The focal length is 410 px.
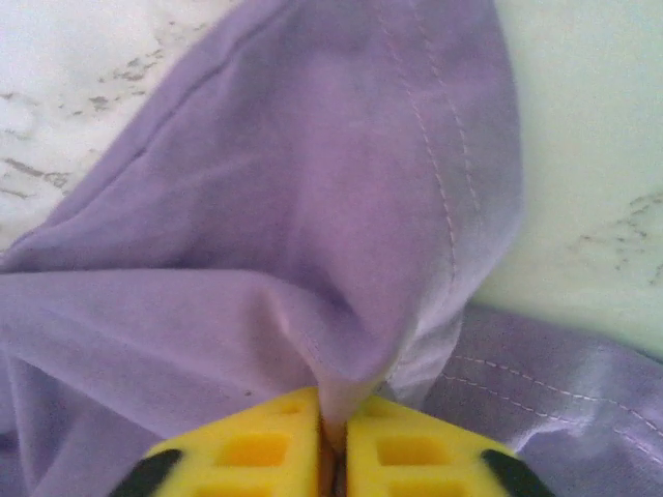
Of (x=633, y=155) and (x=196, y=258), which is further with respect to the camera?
(x=196, y=258)

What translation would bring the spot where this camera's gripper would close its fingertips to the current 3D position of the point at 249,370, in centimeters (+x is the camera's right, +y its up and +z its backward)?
(-2.1, 0.6, -0.9)

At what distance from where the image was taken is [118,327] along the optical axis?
0.361 feet

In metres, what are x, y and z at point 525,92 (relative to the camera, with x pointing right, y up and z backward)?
(0.040, 0.033, -0.083)

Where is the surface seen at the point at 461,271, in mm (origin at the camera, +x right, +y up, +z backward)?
(29, -4, -89)

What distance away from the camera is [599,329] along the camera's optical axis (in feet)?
0.305

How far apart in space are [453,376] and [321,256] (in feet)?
0.149

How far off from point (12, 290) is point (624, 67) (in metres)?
0.161

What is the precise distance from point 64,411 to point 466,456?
0.132 m

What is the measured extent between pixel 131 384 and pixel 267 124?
82mm

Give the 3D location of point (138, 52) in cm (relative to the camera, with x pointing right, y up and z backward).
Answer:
(-4.7, 4.9, -9.8)

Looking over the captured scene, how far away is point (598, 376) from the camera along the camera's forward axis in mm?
94

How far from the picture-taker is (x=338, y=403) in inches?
3.19

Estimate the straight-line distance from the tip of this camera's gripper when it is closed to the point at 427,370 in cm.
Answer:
2.5

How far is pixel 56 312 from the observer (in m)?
0.115

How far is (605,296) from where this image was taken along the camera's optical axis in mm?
91

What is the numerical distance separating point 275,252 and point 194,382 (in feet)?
0.140

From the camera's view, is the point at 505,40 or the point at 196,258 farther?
the point at 196,258

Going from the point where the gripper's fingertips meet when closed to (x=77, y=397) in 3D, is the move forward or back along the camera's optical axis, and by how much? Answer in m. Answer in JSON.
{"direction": "forward", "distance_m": 0.038}

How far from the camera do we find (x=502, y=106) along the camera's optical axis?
0.082 metres

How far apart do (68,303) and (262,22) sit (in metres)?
0.090

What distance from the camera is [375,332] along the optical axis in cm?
9.0

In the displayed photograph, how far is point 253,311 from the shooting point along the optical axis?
99mm

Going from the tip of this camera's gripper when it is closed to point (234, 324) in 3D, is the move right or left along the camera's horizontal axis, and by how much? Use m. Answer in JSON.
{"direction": "left", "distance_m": 0.024}

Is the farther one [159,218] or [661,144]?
[159,218]
